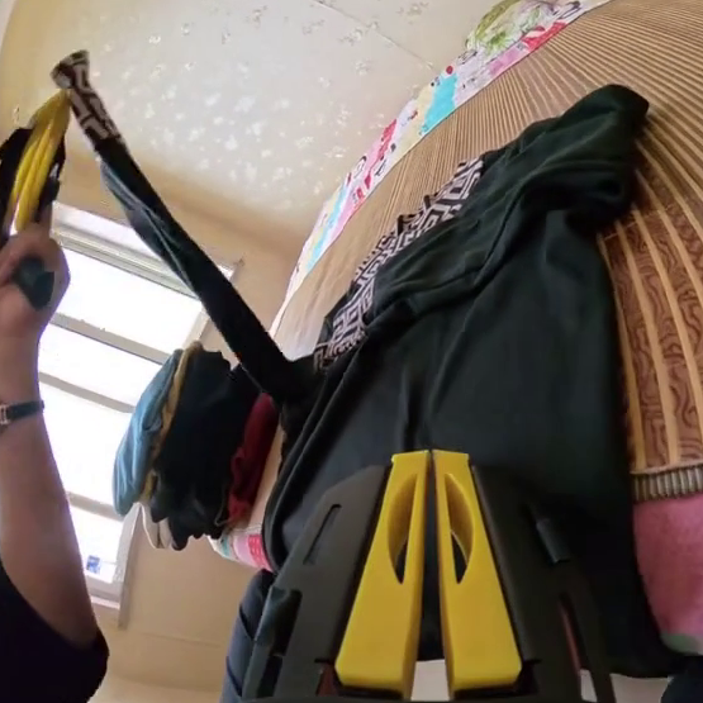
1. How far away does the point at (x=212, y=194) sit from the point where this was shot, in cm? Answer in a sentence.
In this image, the depth of the point at (x=212, y=194) is roughly 200 cm.
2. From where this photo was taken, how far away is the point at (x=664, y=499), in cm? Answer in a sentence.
From where the picture was taken, the point at (x=664, y=499) is about 9 cm away.
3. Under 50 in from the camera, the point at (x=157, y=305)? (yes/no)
No.
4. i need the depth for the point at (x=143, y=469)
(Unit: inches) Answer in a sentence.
Seen from the camera, the point at (x=143, y=469) lies at a depth of 25 in.
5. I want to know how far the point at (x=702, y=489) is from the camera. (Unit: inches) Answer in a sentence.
The point at (x=702, y=489) appears at a camera distance of 3 in.
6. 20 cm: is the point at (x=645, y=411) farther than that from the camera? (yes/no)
No.
